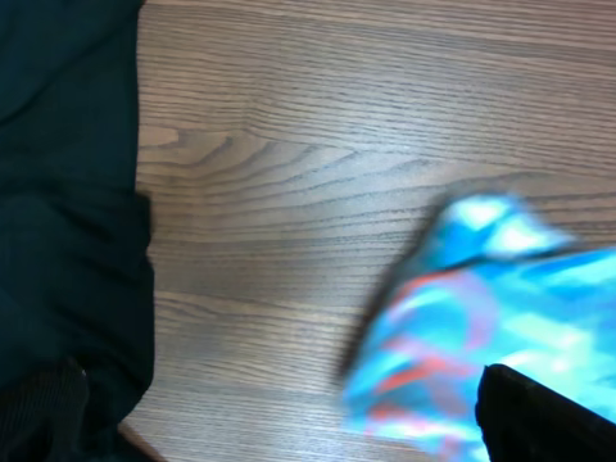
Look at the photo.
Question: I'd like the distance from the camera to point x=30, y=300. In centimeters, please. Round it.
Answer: 29 cm

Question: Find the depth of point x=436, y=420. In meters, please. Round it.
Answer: 0.32 m

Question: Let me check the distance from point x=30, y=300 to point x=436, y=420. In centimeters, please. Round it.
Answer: 31 cm

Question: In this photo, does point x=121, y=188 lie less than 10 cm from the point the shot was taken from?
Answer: no

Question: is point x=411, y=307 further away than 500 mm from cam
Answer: no

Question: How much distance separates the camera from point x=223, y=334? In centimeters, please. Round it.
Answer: 32 cm

